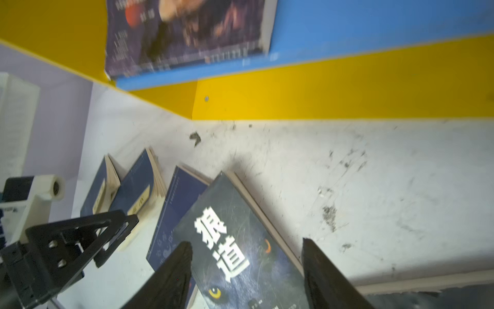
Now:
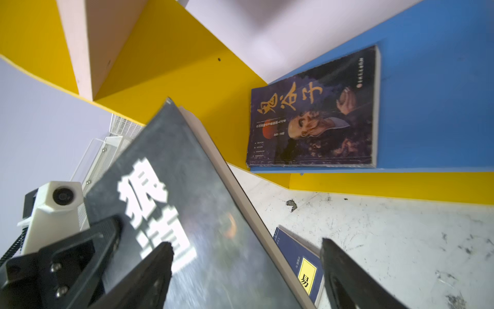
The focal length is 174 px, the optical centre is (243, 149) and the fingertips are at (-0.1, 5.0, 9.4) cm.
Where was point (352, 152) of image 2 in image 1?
[237, 26]
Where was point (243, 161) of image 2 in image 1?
[103, 69]
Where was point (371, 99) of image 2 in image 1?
out of view
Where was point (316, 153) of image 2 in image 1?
[191, 38]
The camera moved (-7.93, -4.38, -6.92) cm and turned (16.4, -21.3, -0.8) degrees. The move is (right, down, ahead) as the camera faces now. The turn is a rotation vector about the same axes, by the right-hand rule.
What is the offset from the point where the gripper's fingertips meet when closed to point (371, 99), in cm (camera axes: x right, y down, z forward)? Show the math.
Same point in image 1: out of view, so can't triangulate
Estimated depth ~ 19.5 cm
Right of the camera ~ 14.3 cm
Down from the camera ~ -5.3 cm
Offset = (right, down, depth) - fingertips = (14.3, -5.3, 19.5) - (-0.1, 5.0, 9.4) = (14.4, -10.3, 10.1) cm
Would closing now pinch that exact spot? no
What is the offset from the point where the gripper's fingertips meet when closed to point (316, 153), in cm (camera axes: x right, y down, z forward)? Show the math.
Same point in image 1: (191, 38)
Lens distortion: small
With the camera's turn undone = (191, 38) rotated by (-16.4, 21.3, 0.8) degrees = (261, 101)
Parallax in x = 261 - 316 = -55 px
Pixels from centre = 261 - 243 = 18 px
Depth = (focal length * move right - pixels from centre * move ahead) / parallax = (174 * (-7.93) - 18 * (-6.92)) / (-55) = (-1379.82 - (-124.56)) / (-55) = -1255.26 / (-55) = 22.8 cm
Right of the camera ~ 9.5 cm
Down from the camera ~ 0.4 cm
Offset = (right, down, depth) - fingertips = (9.5, 0.4, 22.8) - (-0.1, 5.0, 9.4) = (9.6, -4.6, 13.4) cm
Would closing now pinch that exact spot? no
